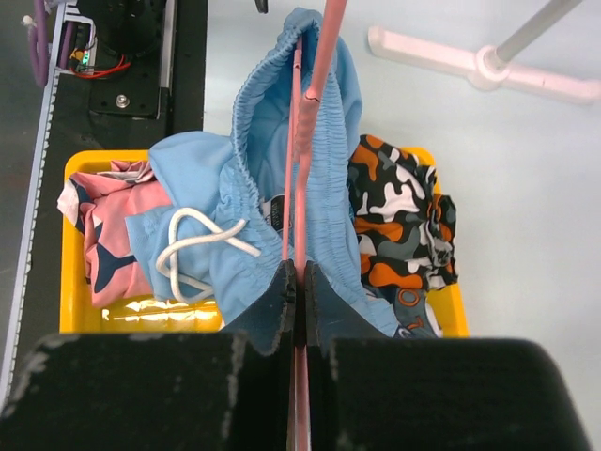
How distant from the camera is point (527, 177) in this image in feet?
1.688

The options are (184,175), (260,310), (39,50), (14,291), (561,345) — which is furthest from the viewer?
(561,345)

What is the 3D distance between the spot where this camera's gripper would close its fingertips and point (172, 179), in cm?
19.7

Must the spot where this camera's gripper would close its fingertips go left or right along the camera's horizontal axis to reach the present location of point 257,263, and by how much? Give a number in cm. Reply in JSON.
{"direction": "left", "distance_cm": 3.4}

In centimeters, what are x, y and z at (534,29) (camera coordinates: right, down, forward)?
(27.8, -23.9, 43.9)

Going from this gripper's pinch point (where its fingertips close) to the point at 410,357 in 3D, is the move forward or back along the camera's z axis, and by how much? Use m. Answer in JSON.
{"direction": "back", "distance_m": 0.116}

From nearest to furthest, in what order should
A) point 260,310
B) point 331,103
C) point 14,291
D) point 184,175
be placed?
point 260,310, point 331,103, point 184,175, point 14,291

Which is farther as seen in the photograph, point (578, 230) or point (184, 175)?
point (578, 230)

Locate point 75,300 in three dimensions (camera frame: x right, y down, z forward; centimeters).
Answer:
(-19.3, 6.1, 30.6)

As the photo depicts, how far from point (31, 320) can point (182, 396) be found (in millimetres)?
408

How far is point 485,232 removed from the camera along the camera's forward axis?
47.8 centimetres

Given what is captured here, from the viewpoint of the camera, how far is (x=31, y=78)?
0.402 meters

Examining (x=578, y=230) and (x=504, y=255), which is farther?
(x=578, y=230)

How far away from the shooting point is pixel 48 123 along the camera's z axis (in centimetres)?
39.2

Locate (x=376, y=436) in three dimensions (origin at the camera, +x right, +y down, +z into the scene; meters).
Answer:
(0.006, 0.017, 0.029)

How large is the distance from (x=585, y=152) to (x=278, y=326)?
0.647 metres

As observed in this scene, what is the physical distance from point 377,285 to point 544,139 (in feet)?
1.266

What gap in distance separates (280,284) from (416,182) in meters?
0.298

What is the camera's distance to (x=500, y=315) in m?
0.454

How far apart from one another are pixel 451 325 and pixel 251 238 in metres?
0.236

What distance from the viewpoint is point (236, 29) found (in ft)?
1.558

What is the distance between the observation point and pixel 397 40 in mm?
497

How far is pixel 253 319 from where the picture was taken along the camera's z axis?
8.9 centimetres

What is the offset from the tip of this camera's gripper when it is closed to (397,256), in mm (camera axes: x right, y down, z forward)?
(93, 12, 214)

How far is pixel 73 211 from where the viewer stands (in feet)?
1.008

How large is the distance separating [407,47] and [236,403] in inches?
21.70

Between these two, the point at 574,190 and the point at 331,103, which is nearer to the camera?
the point at 331,103
